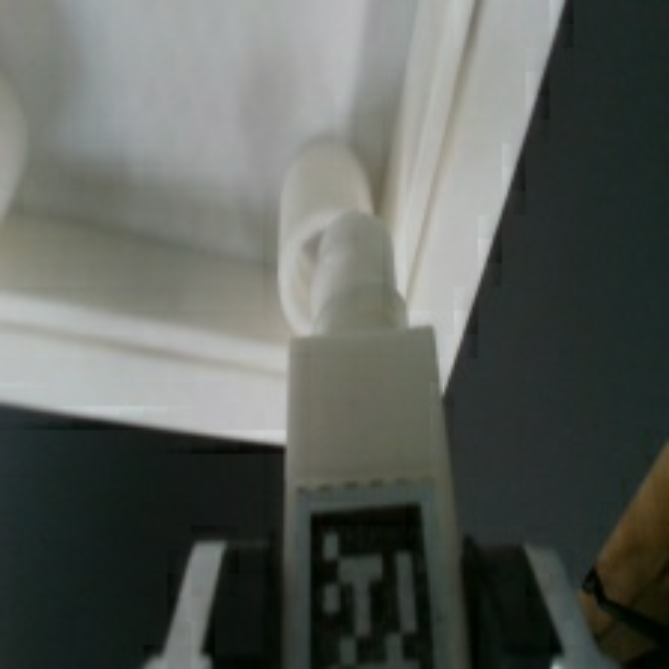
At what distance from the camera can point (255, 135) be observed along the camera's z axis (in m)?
0.16

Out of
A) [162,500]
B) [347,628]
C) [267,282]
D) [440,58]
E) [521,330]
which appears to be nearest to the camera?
[347,628]

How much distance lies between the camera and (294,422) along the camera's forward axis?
0.262ft

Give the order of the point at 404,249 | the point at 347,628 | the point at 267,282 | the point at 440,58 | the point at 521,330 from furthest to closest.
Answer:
the point at 521,330 > the point at 267,282 > the point at 404,249 > the point at 440,58 > the point at 347,628

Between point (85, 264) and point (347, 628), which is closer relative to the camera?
point (347, 628)

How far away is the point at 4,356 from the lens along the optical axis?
0.511 ft

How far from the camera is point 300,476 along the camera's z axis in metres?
0.08

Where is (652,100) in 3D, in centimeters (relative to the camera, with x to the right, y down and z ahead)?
(11.2, -4.6, 16.9)

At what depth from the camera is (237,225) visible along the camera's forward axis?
17.3 centimetres

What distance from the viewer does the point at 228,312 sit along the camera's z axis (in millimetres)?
175

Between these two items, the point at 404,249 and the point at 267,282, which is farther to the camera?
the point at 267,282

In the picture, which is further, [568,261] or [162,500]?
[162,500]

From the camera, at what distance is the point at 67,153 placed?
15.7 centimetres

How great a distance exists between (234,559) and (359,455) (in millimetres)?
23

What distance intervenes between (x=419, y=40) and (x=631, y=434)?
178 millimetres

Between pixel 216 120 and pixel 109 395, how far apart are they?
0.07m

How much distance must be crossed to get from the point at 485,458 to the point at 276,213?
0.13 meters

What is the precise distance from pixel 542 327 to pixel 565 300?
0.01m

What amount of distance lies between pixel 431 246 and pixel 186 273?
3.57 inches

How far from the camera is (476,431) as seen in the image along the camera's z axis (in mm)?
232

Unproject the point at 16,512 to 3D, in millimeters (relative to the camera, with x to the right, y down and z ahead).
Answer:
(-155, 49, 227)

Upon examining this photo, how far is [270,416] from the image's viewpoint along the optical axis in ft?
0.58

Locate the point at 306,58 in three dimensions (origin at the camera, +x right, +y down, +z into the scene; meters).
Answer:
(-0.011, -0.049, 0.152)
